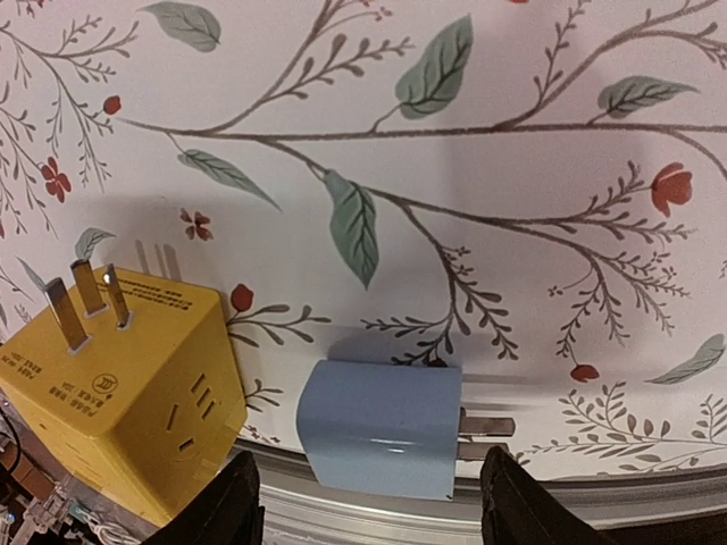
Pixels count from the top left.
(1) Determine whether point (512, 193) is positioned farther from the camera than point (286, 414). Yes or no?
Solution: No.
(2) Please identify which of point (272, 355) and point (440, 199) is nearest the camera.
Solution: Point (440, 199) is closer to the camera.
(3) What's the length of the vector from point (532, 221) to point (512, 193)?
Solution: Close to 0.8 centimetres.
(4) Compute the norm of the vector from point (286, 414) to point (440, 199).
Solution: About 10.1 centimetres.
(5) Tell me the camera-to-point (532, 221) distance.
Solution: I'd say 8.0 centimetres.
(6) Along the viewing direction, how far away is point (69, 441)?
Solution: Estimated at 7.4 centimetres.
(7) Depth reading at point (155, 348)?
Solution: Close to 9.0 centimetres.
